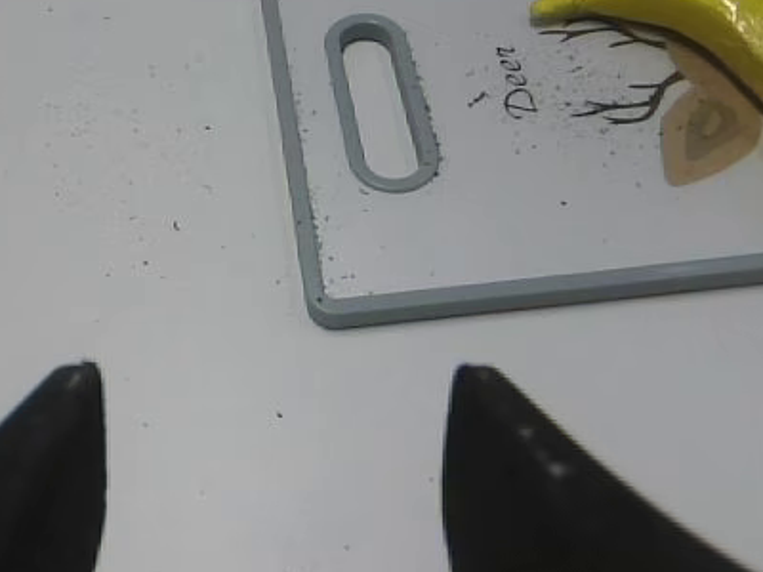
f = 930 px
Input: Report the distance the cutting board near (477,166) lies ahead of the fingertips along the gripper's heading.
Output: 284 mm
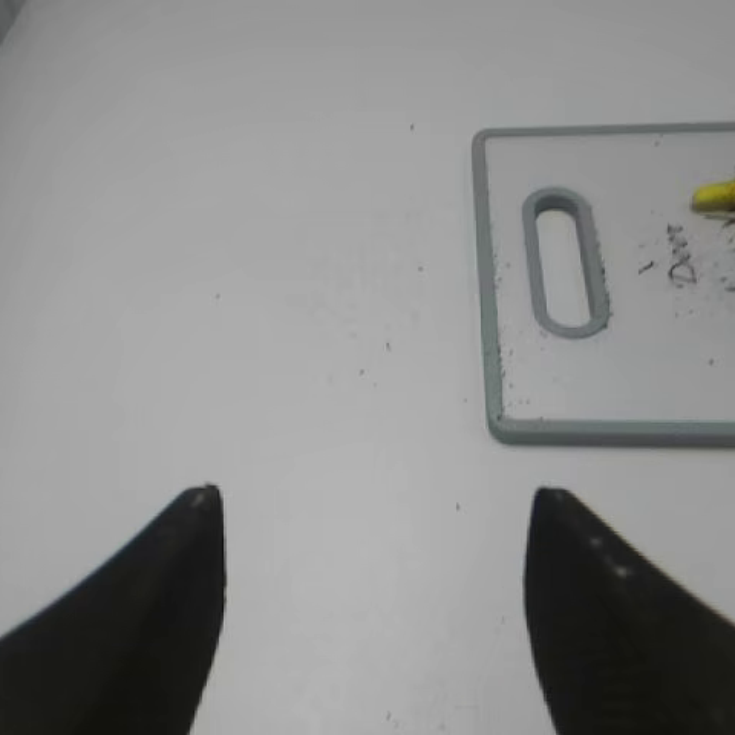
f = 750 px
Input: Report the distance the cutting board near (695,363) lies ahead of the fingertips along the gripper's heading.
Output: 255 mm
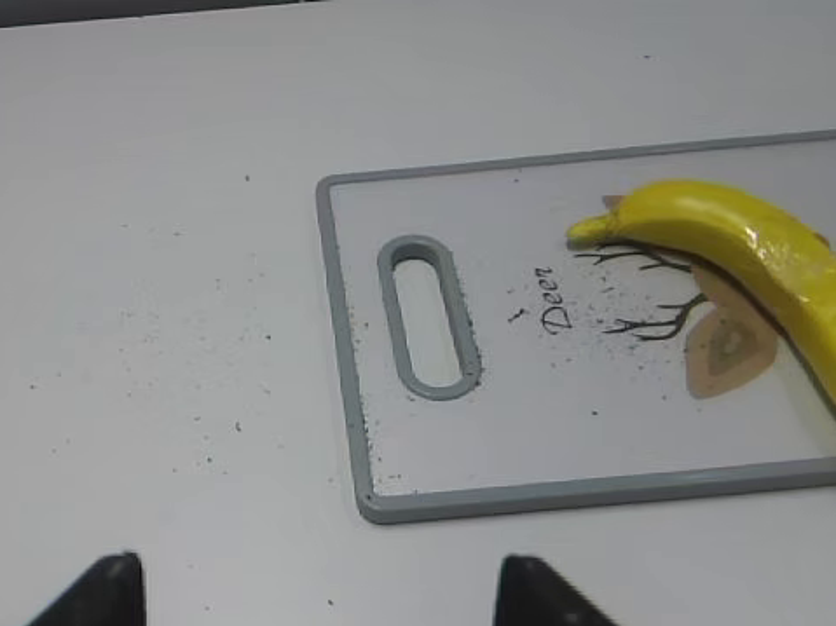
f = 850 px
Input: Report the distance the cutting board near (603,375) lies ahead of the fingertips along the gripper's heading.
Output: 280 mm
